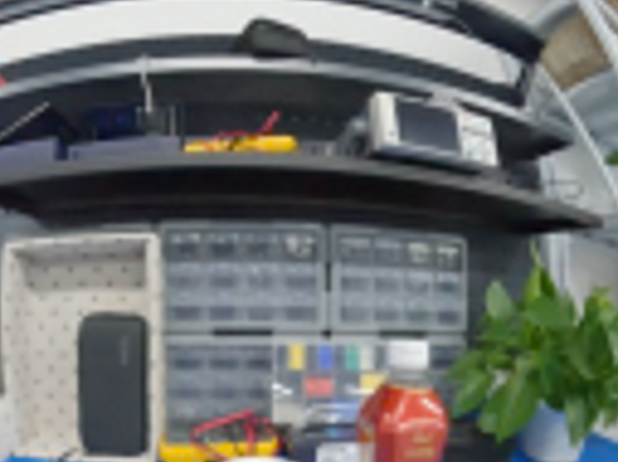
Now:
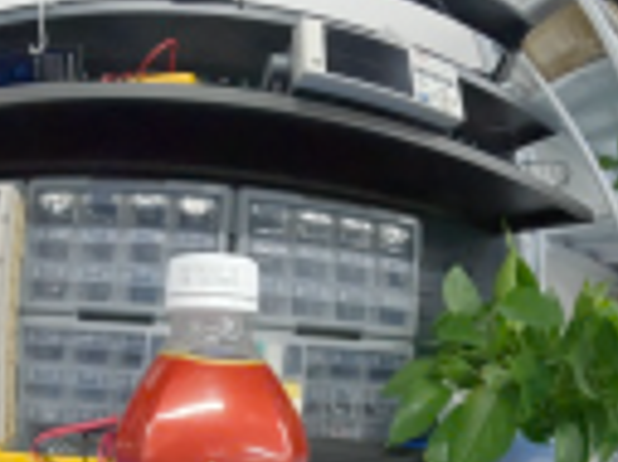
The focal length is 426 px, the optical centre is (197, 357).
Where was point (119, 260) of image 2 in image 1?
[243, 287]
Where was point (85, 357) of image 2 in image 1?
[219, 365]
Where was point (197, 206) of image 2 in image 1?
[299, 242]
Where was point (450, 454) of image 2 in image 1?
[496, 421]
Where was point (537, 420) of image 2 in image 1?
[556, 395]
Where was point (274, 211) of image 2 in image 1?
[358, 242]
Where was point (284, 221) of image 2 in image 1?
[366, 249]
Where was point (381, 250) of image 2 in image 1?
[438, 266]
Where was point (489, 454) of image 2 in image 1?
[521, 419]
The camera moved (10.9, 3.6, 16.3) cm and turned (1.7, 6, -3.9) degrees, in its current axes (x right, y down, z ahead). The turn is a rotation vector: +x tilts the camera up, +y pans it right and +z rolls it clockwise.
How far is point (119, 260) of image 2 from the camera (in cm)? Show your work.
In image 1: (243, 287)
Lens distortion: small
Without the rotation = (243, 287) rotated by (-1.7, -6, 3.9) degrees = (202, 302)
Shift in x = 202 - 119 = 83 px
Pixels from centre = 202 - 197 = 5 px
Depth = (focal length * move right - pixels from centre * move ahead) / shift = (426 * 10.9 - 5 * 16.3) / 83 = (4643.4 - 81.5) / 83 = 4561.9 / 83 = 55.0 cm
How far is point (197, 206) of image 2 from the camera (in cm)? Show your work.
In image 1: (299, 242)
Lens distortion: too large to triangulate
Depth by eye: about 53.7 cm
